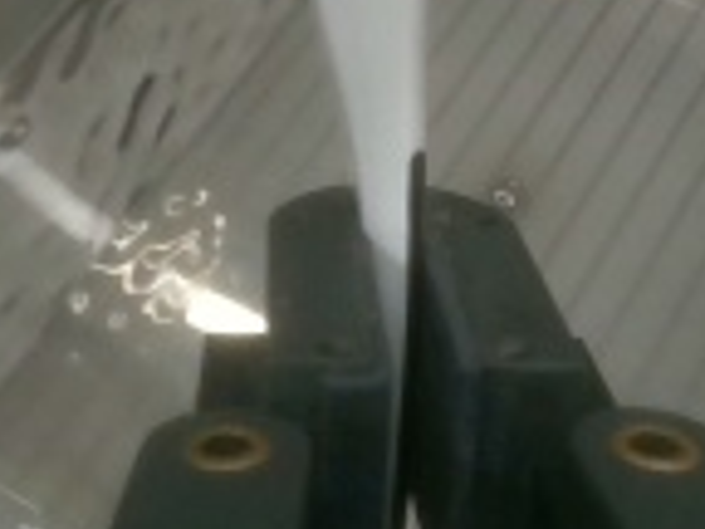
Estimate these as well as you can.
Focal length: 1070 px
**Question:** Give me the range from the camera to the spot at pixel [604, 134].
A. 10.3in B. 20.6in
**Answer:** A

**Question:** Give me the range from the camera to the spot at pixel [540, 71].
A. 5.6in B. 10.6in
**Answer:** B

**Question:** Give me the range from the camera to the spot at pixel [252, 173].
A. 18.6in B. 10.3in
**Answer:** B

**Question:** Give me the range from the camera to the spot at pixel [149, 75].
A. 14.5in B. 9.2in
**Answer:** B

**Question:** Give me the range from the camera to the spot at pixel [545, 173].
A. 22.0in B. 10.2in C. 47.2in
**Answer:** B

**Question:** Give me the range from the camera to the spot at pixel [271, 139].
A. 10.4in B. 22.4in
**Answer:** A

